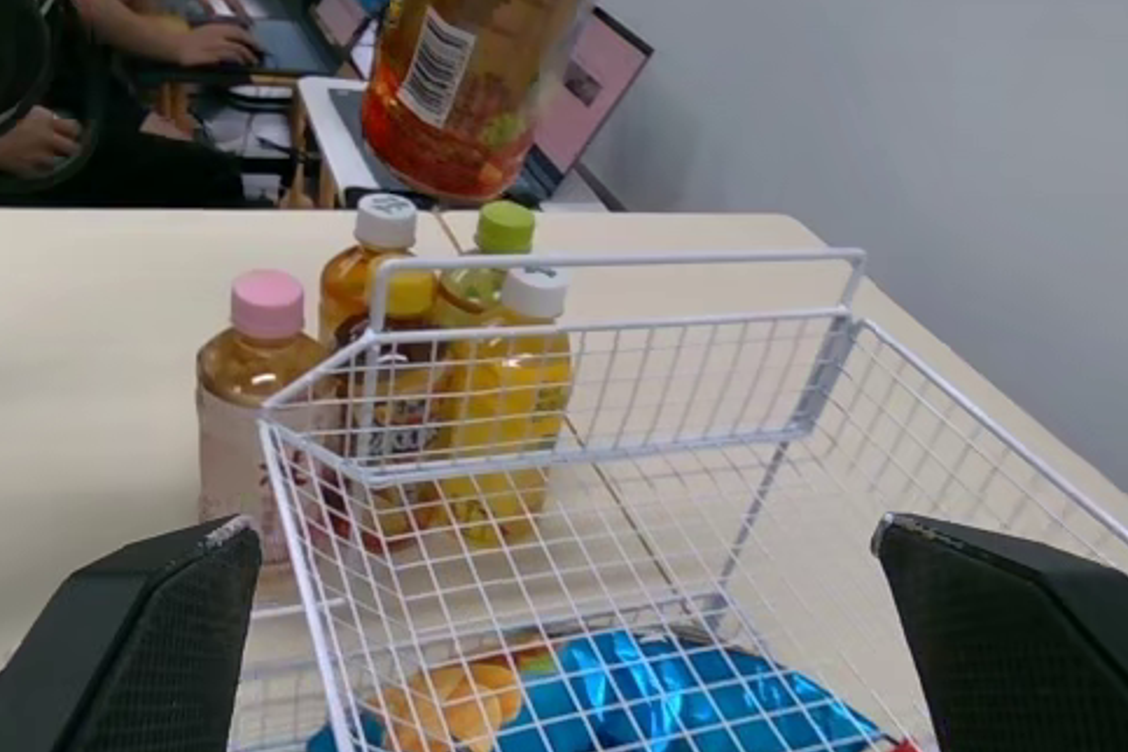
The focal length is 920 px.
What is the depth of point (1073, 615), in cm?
7.1
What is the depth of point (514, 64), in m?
0.304
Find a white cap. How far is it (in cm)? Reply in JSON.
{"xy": [386, 216], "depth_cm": 46.5}
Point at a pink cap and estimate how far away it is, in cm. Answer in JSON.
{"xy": [265, 297], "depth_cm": 38.8}
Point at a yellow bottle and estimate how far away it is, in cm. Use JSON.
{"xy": [510, 379], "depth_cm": 42.7}
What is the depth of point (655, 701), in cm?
32.3
